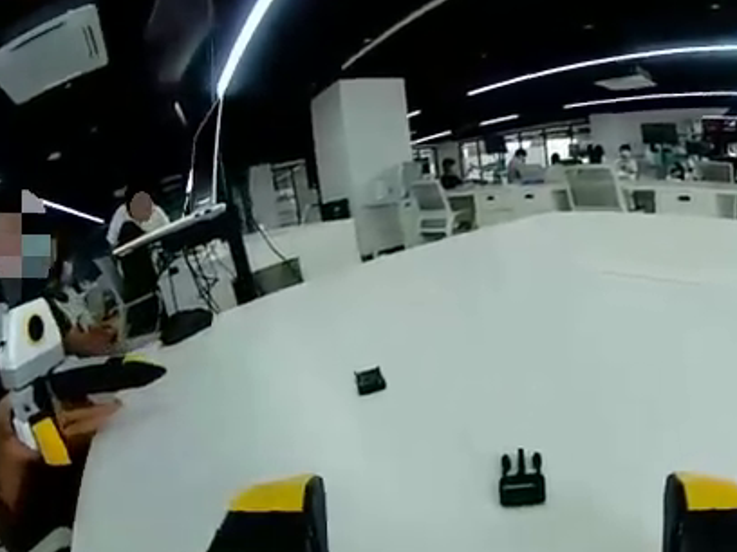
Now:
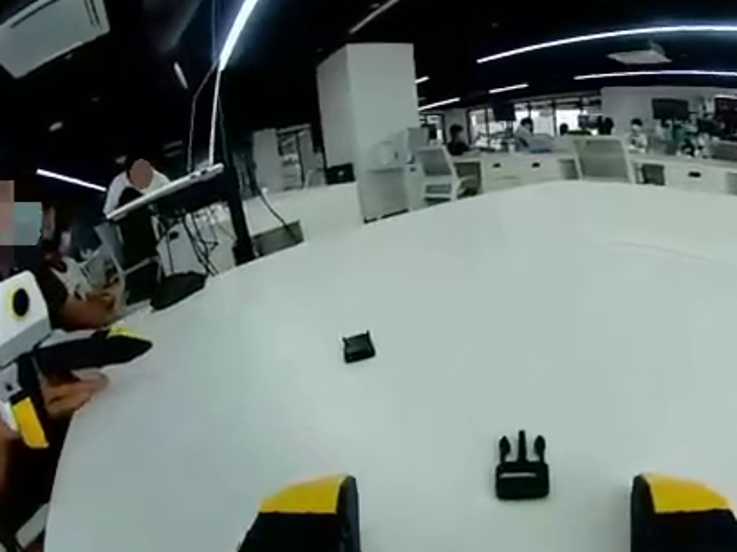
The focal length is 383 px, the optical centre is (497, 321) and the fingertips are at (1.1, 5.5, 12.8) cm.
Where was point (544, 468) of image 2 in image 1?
[541, 479]
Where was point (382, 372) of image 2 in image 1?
[391, 404]
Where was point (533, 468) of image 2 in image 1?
[531, 479]
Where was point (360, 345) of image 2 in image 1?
[371, 379]
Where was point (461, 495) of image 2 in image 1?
[466, 507]
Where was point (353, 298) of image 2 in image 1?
[357, 335]
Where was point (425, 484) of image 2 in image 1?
[434, 500]
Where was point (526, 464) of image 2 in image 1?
[525, 477]
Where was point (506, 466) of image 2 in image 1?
[508, 479]
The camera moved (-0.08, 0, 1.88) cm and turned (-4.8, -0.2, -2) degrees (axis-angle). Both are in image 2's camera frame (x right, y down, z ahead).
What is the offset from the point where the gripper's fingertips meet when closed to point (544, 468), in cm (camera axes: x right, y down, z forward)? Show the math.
Same point in image 1: (541, 479)
Lens distortion: too large to triangulate
Estimated depth ~ 13.5 cm
Right of the camera ~ 1.7 cm
Down from the camera ~ 5.5 cm
Offset = (right, down, depth) - fingertips = (1.7, 5.5, 13.5) - (1.1, 5.5, 12.8) = (0.6, 0.0, 0.7) cm
Between the fingers? maybe
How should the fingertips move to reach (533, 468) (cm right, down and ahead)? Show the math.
Same point in image 1: (531, 479)
Lens distortion: too large to triangulate
Estimated depth ~ 13.5 cm
Right of the camera ~ 1.3 cm
Down from the camera ~ 5.5 cm
Offset = (right, down, depth) - fingertips = (1.3, 5.5, 13.5) - (1.1, 5.5, 12.8) = (0.2, 0.0, 0.7) cm
Between the fingers? maybe
